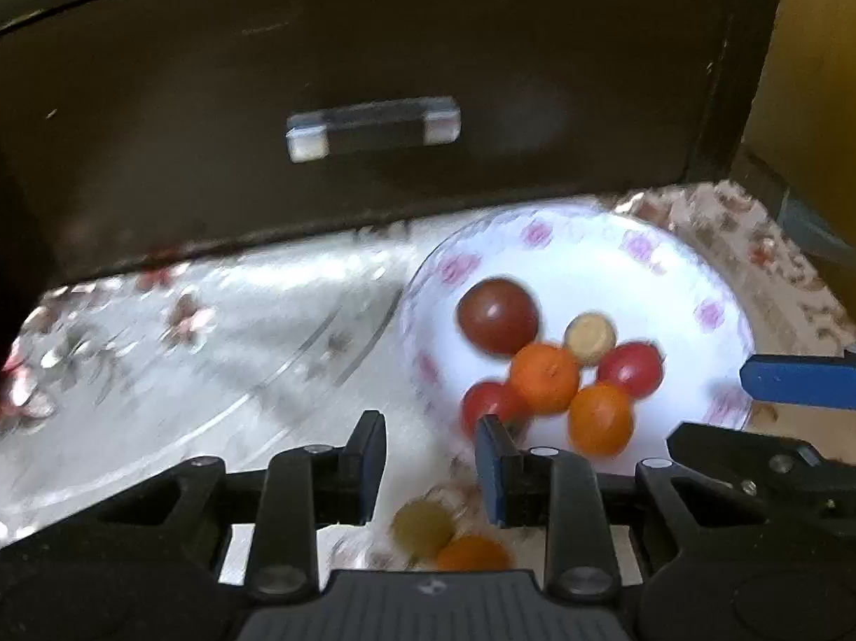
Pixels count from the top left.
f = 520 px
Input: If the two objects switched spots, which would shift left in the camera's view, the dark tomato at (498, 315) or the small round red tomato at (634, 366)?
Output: The small round red tomato
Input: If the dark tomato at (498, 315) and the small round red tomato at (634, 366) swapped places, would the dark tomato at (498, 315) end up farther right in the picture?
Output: Yes
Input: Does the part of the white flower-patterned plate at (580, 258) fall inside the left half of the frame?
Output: No
